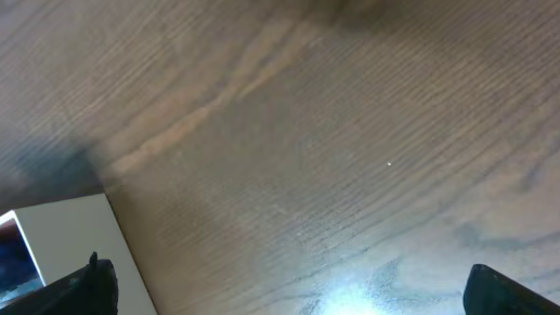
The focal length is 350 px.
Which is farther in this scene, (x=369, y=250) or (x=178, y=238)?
(x=178, y=238)

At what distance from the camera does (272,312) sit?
30.7cm

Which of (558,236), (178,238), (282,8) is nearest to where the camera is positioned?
(558,236)

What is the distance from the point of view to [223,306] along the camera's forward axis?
321 mm

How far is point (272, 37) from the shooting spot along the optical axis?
297 millimetres

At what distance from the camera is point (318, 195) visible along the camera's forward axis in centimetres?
29.0

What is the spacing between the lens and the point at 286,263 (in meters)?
0.301

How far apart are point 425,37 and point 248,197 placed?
19.1 centimetres

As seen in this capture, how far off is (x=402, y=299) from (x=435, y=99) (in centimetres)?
15.8

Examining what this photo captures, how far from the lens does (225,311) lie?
321mm

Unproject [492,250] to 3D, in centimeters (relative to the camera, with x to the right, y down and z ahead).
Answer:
(15.6, 6.9, 25.2)

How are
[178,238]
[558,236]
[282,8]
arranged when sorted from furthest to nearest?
[178,238], [282,8], [558,236]

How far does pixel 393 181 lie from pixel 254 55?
0.156 m

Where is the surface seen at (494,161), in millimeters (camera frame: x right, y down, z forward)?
(156, 3, 249)

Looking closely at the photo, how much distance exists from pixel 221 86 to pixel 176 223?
13.5cm

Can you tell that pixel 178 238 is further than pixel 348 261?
Yes

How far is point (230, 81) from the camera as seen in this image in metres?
0.310

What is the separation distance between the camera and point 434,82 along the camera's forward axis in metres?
0.259

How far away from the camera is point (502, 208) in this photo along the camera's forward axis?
0.248 metres

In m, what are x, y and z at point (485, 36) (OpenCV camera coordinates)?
(0.148, -0.087, 0.247)

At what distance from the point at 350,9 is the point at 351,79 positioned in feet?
0.181

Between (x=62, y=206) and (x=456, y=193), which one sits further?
(x=62, y=206)

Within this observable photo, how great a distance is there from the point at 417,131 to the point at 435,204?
57mm
